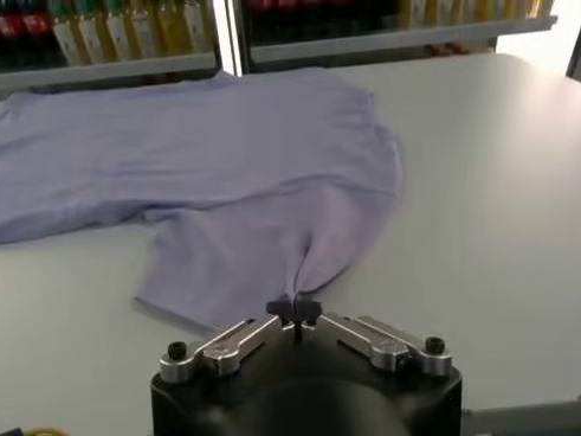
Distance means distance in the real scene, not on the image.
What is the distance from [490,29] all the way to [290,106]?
0.911m

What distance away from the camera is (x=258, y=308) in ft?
0.816

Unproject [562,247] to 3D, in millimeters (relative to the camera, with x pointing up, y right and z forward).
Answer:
(-20, 192, 277)

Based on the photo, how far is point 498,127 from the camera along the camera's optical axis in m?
0.435

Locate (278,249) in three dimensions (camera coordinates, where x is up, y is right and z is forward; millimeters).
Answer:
(-23, -9, 293)

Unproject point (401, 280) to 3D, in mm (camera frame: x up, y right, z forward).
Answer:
(-42, 74, 263)

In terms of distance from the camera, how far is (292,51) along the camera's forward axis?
1.128m

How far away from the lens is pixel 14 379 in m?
0.220

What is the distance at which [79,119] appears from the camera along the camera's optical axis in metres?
0.542

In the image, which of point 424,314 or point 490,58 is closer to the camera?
point 424,314

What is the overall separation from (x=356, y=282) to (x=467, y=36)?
3.716ft

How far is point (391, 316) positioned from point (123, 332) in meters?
0.166

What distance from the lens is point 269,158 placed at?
409mm

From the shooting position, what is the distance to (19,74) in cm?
110.0

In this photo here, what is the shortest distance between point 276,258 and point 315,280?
0.035m

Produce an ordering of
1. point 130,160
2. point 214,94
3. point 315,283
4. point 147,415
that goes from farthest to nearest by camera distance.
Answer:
point 214,94
point 130,160
point 315,283
point 147,415

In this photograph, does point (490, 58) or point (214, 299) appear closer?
point (214, 299)

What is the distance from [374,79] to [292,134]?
0.213 m

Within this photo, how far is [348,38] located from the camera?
43.81 inches

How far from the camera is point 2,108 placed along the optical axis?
59.7 centimetres

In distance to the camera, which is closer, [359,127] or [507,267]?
[507,267]

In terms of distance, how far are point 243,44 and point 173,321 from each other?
37.98 inches

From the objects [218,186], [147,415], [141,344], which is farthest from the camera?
[218,186]
